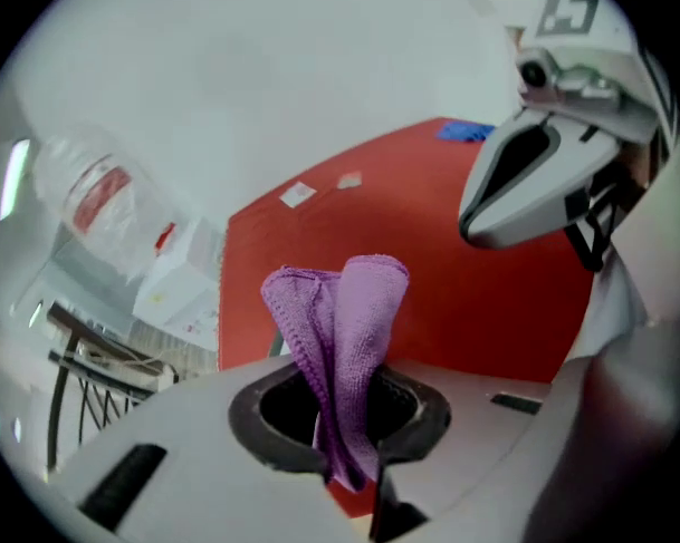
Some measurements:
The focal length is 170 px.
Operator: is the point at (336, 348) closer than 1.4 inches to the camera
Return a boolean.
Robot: false
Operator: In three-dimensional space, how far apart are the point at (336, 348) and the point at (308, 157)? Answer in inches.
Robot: 27 inches
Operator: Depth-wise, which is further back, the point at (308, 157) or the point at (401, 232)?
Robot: the point at (308, 157)
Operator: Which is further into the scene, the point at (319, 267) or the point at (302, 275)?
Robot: the point at (319, 267)
